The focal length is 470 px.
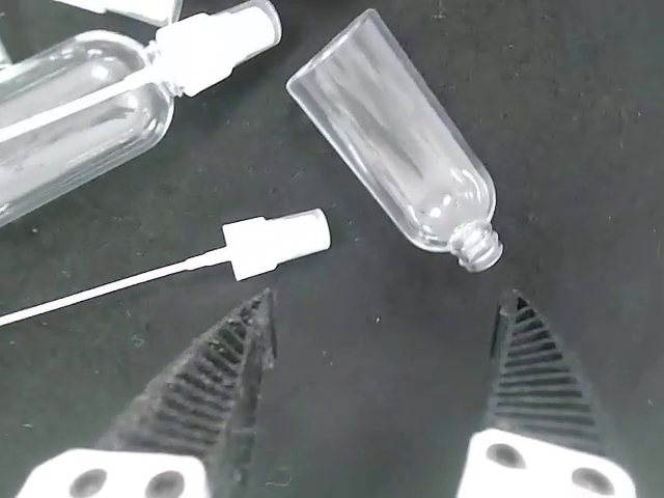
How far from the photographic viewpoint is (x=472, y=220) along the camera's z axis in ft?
0.667

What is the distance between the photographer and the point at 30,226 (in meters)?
0.185

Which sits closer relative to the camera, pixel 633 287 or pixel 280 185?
pixel 280 185

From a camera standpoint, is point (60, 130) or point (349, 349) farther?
point (349, 349)

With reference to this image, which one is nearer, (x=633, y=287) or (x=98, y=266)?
(x=98, y=266)

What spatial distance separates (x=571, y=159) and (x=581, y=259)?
0.052 meters

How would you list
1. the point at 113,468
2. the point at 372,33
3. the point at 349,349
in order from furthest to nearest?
the point at 349,349 → the point at 372,33 → the point at 113,468

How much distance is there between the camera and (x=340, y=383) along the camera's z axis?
0.229m

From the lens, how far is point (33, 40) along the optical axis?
172 mm

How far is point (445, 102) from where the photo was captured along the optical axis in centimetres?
20.8

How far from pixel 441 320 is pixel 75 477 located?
186 millimetres

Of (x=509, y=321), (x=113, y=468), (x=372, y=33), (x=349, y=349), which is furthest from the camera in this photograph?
(x=349, y=349)

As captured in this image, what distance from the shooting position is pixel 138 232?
0.193 m

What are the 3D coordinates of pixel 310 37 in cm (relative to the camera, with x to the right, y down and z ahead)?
(-0.6, -8.3, 19.1)

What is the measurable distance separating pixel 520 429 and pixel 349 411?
0.160 meters

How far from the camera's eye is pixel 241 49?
0.563ft

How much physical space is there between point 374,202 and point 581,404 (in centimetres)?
13.6

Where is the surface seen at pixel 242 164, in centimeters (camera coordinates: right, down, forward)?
(-3.5, -3.3, 19.6)

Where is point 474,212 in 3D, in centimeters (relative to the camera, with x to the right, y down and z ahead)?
(6.4, -1.3, 20.5)

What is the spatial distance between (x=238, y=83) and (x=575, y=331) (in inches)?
8.14

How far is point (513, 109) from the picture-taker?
0.705ft

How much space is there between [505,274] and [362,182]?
87 millimetres

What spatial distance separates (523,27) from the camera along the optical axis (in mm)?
208
